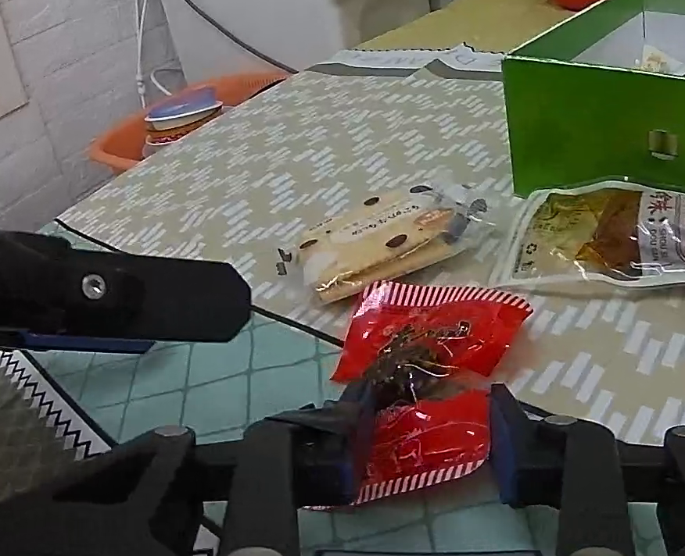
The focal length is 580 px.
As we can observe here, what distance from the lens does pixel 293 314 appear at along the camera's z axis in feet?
0.773

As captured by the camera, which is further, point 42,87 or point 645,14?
point 42,87

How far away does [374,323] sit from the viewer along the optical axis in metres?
0.176

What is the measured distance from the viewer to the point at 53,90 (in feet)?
2.924

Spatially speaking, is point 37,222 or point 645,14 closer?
point 645,14

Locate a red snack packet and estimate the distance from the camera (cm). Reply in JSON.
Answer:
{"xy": [428, 361], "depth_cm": 15.5}

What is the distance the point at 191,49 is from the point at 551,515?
962 mm

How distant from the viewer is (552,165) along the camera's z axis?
0.788ft

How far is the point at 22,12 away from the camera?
0.800 meters

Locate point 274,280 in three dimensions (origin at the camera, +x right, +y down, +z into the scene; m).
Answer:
(-0.030, 0.001, 0.259)

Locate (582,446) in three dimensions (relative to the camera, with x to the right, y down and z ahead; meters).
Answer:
(0.036, 0.027, 0.082)

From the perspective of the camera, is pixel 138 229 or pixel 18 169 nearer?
pixel 138 229

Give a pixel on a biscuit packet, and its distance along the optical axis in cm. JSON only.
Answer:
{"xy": [381, 244], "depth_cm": 23.2}

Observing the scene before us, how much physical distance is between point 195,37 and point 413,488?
92.0 centimetres

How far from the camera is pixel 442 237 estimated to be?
22.4 cm

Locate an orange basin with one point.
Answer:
(119,145)

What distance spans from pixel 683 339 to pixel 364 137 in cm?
24.7

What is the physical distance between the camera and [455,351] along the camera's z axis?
0.159 meters

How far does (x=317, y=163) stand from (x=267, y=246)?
0.086 m

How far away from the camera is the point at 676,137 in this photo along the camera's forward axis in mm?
190
